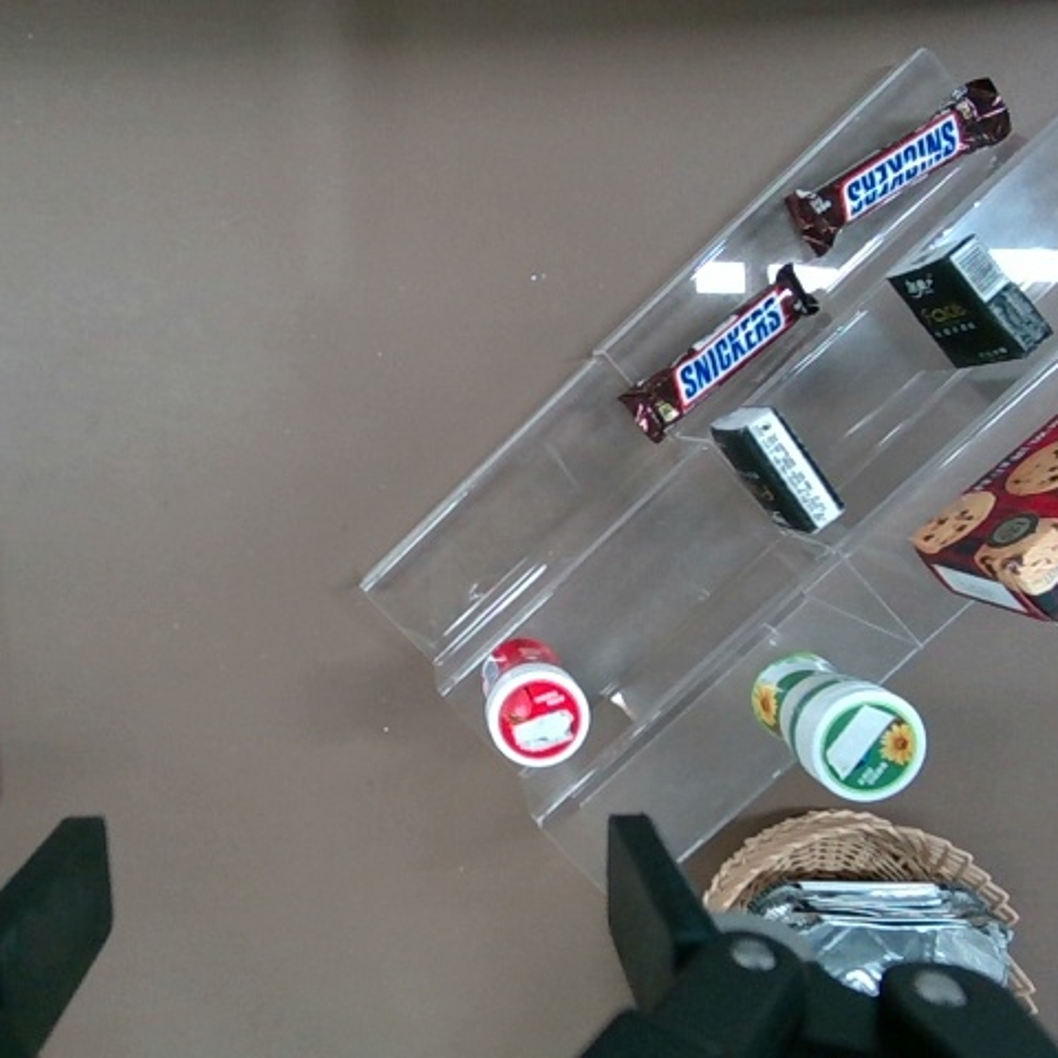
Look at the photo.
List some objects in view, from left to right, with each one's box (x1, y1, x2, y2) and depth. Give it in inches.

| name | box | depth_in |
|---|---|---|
| white jar red label | [483, 639, 591, 767] | 16.8 |
| brown candy bar | [619, 264, 818, 441] | 20.8 |
| wicker basket | [703, 811, 1036, 1014] | 24.6 |
| small black box | [712, 408, 844, 533] | 17.8 |
| white jar green lid | [752, 655, 928, 802] | 15.0 |

